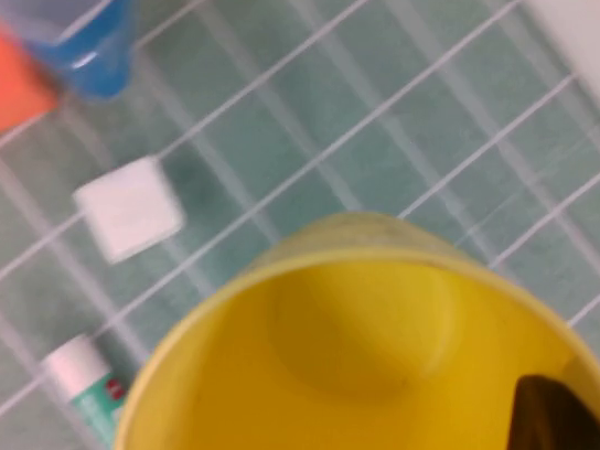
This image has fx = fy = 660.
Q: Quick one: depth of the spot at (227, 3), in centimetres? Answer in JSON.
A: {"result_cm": 34}
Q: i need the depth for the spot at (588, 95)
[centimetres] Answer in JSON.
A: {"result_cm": 37}
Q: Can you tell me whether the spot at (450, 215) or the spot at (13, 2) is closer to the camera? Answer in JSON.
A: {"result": "spot at (13, 2)"}
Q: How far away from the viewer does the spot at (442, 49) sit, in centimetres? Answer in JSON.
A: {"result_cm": 36}
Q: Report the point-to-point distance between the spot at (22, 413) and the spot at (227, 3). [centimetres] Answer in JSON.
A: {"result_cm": 22}
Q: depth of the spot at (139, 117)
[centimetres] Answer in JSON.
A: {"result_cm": 33}
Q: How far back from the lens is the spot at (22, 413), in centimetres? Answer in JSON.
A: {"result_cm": 30}
